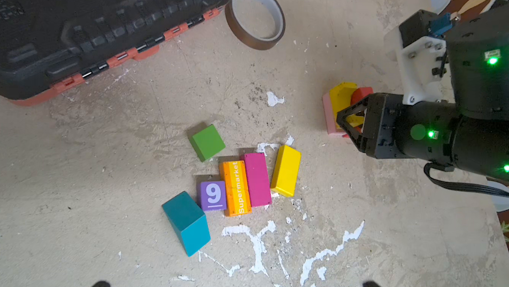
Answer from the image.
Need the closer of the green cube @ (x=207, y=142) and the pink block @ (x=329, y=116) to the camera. the green cube
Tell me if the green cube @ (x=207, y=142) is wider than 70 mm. no
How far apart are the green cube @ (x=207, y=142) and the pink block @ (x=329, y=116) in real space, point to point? 20.5 cm
